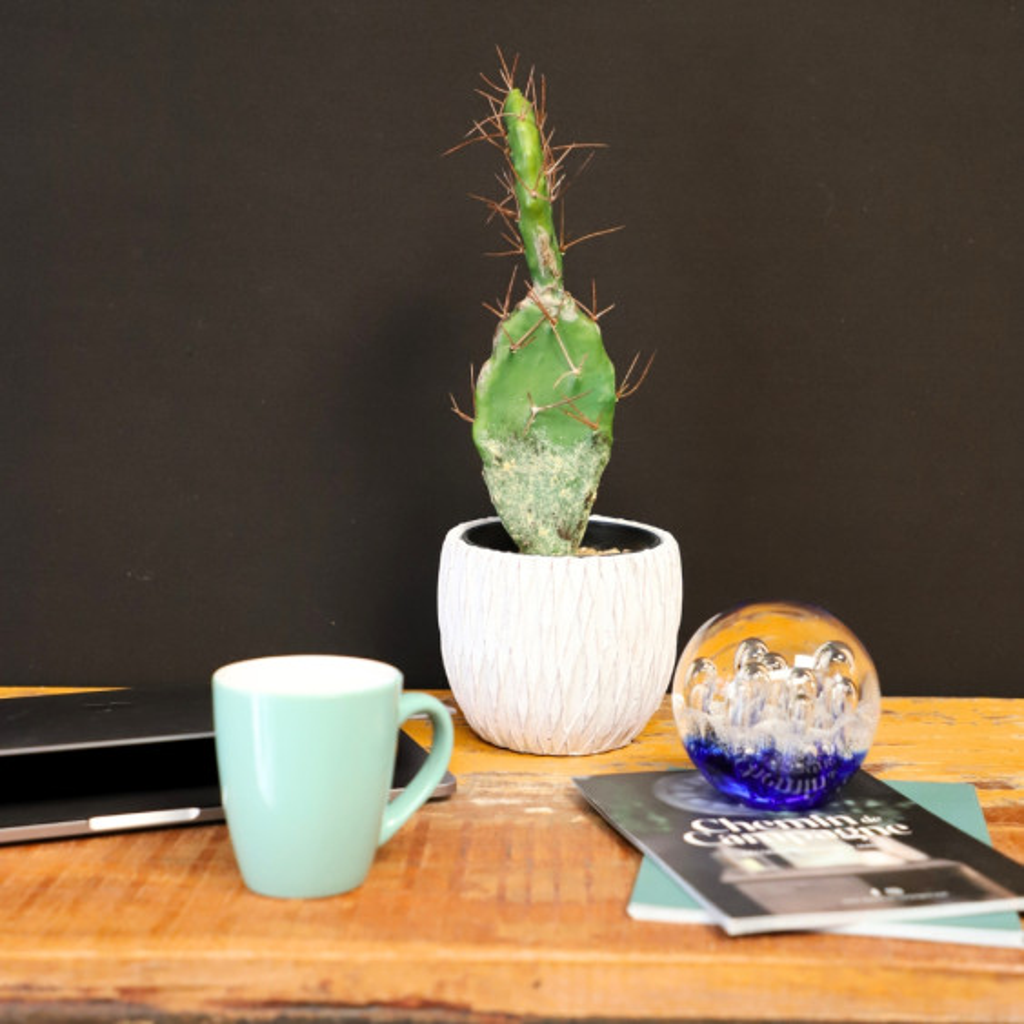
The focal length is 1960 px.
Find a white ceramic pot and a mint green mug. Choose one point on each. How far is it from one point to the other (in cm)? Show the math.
White ceramic pot: at (559, 635), depth ~ 100.6 cm
Mint green mug: at (317, 768), depth ~ 82.5 cm
Difference in the image plane ~ 11.5 cm
Depth difference = 100.6 - 82.5 = 18.1 cm
Distance = sqrt(difference in the image plane**2 + depth difference**2) = sqrt(11.5**2 + 18.1**2) = 21.4 cm
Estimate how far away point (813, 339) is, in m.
1.164
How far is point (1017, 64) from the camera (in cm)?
114.2
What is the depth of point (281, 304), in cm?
116.0
